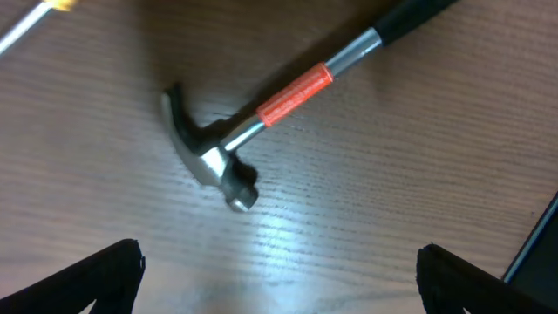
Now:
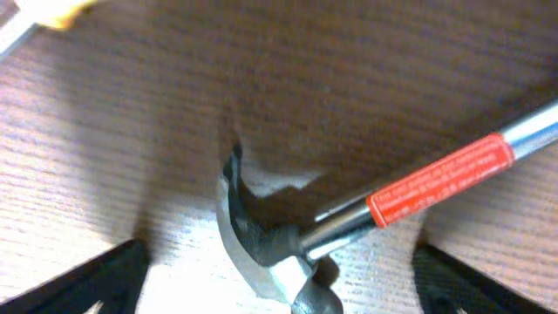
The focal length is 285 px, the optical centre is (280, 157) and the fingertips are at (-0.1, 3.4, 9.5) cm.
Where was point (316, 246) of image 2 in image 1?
[229, 142]
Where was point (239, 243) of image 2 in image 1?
[181, 142]
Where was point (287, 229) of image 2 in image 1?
[212, 135]
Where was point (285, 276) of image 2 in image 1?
[212, 162]
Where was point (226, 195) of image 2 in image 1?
[169, 106]
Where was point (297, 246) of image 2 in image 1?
[217, 142]
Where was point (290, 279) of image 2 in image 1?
[215, 164]
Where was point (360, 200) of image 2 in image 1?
[254, 112]
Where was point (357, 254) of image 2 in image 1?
[267, 158]
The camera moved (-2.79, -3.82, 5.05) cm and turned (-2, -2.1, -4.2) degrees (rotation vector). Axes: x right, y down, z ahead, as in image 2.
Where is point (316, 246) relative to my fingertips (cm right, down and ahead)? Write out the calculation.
In image 1: (229, 142)
Lens distortion: small
Corrected for the turn = (229, 142) rotated by (2, 2.1, 4.2) degrees = (241, 129)
Disparity in y = 129 - 246 = -117 px
Pixels from centre = 129 - 157 = -28 px
Depth = (focal length × move down - pixels from centre × move ahead) / disparity = (285 × (-3.82) - (-28) × 5.05) / (-117) = (-1088.7 - (-141.4)) / (-117) = -947.3 / (-117) = 8.1 cm
Right of the camera = (x - centre x) × depth / focal length = (316 - 280) × 8.1 / 285 = 1.0 cm
Down from the camera = (y - centre y) × depth / focal length = (246 - 157) × 8.1 / 285 = 2.5 cm
From the fingertips = (right, down, depth) - fingertips = (1.0, 2.5, 8.1) - (-0.1, 3.4, 9.5) = (1.1, -0.9, -1.4) cm
Between the fingers? maybe
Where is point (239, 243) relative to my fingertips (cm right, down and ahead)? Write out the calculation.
In image 1: (181, 142)
Lens distortion: small
Corrected for the turn = (181, 142) rotated by (2, 2.1, 4.2) degrees = (194, 125)
Disparity in y = 125 - 243 = -118 px
Pixels from centre = 125 - 157 = -32 px
Depth = (focal length × move down - pixels from centre × move ahead) / disparity = (285 × (-3.82) - (-32) × 5.05) / (-118) = (-1088.7 - (-161.6)) / (-118) = -927.1 / (-118) = 7.9 cm
Right of the camera = (x - centre x) × depth / focal length = (239 - 280) × 7.9 / 285 = -1.1 cm
Down from the camera = (y - centre y) × depth / focal length = (243 - 157) × 7.9 / 285 = 2.4 cm
From the fingertips = (right, down, depth) - fingertips = (-1.1, 2.4, 7.9) - (-0.1, 3.4, 9.5) = (-1.0, -1.0, -1.6) cm
Between the fingers? maybe
